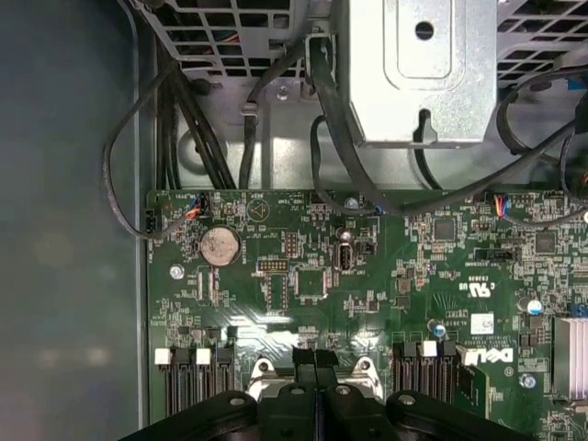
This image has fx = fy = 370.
Q1. Judging from the image, how far is the spot at pixel (340, 258) from the spot at pixel (362, 189) in inches? Answer in a sentence.
A1. Measured in 3D, the distance from the spot at pixel (340, 258) to the spot at pixel (362, 189) is 2.0 inches.

Q2. What's the camera depth reading for the spot at pixel (274, 277) in inches? Tell me briefly.
A2. The spot at pixel (274, 277) sits 7.9 inches from the camera.

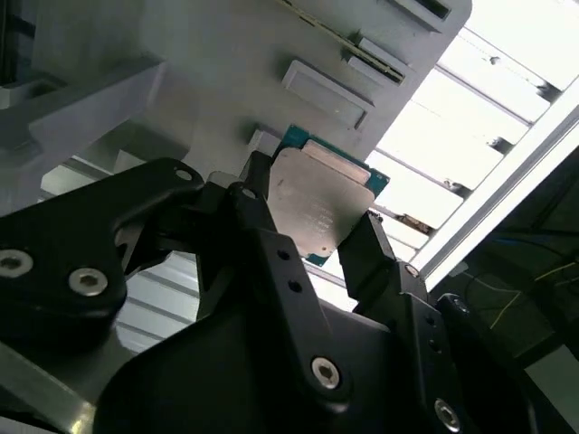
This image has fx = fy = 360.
Q3. Judging from the image, how far is the spot at pixel (334, 79) from the spot at pixel (448, 67) in inches? Answer in a sentence.
A3. Measured in 3D, the distance from the spot at pixel (334, 79) to the spot at pixel (448, 67) is 2.8 inches.

Q4. What's the camera depth reading for the spot at pixel (28, 59) in inches? Tell me briefly.
A4. The spot at pixel (28, 59) sits 8.9 inches from the camera.

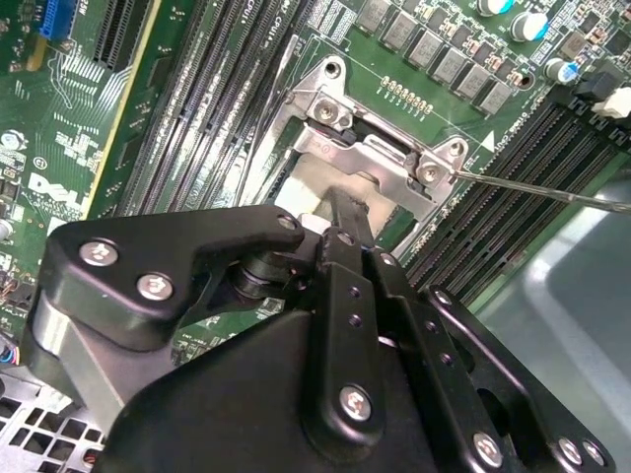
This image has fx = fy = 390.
Q5. Judging from the image, how far is the spot at pixel (619, 253) from the spot at pixel (92, 57) in inches? Answer in a sentence.
A5. Measured in 3D, the distance from the spot at pixel (619, 253) to the spot at pixel (92, 57) is 8.1 inches.

Q6. What's the camera depth reading for the spot at pixel (317, 166) in inches? Tell me briefly.
A6. The spot at pixel (317, 166) sits 5.7 inches from the camera.

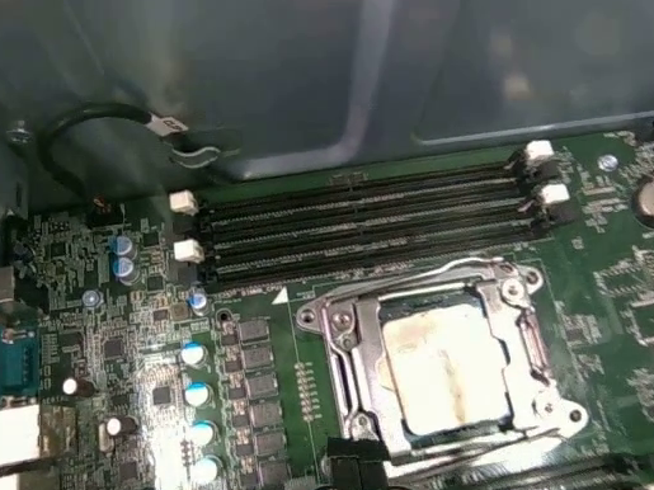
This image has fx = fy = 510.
Q7. Judging from the image, how far is the spot at pixel (635, 93) from the spot at pixel (88, 183) in inches? Answer in a sentence.
A7. Measured in 3D, the distance from the spot at pixel (635, 93) to the spot at pixel (88, 183) is 9.0 inches.

Q8. What's the camera depth reading for the spot at pixel (558, 396) in inches? Tell me briefly.
A8. The spot at pixel (558, 396) sits 7.4 inches from the camera.

